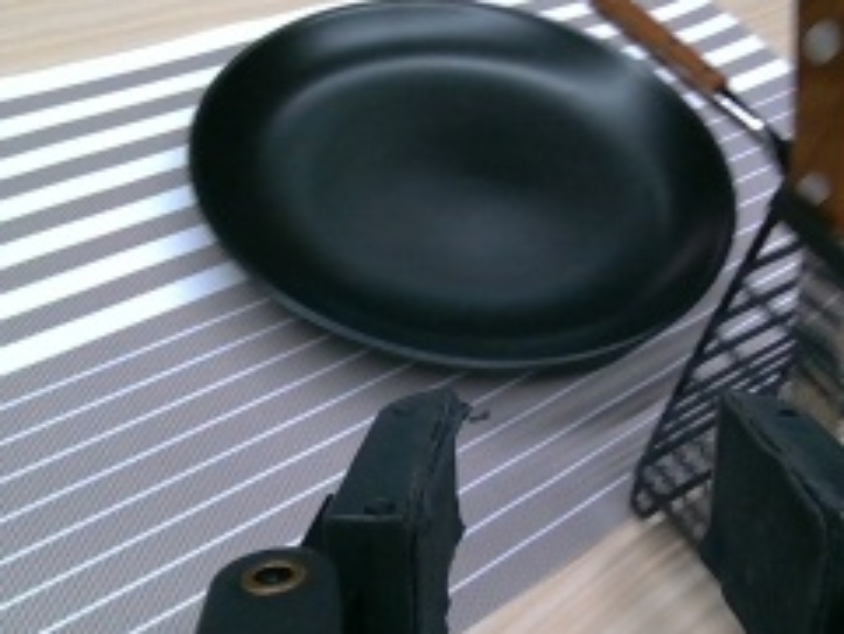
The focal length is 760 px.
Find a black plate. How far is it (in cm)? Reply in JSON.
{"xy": [460, 180], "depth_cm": 31.6}
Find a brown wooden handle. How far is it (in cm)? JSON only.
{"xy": [842, 40], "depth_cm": 11.8}
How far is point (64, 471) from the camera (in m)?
0.229
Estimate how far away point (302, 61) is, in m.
0.321
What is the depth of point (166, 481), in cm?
23.2
